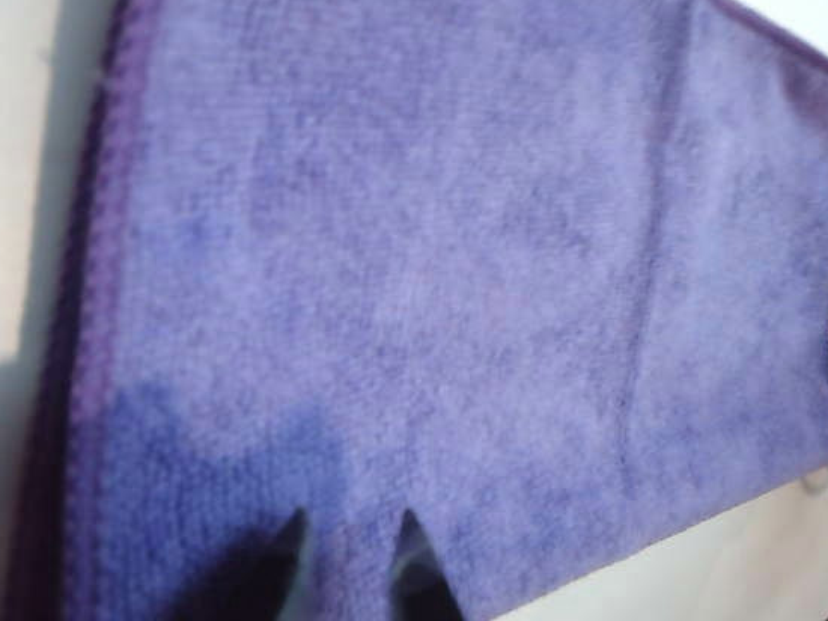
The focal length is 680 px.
Estimate how far the cloth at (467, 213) sits to the left or right of the gripper tips. In centimeters, please.
right: 1.8 cm

How far does the arm still need to advance before the fingertips are even with the cloth, in centimeters?
about 6.5 cm

Which direction, up or down in its own view, must the hand go to point right at the cloth?
up

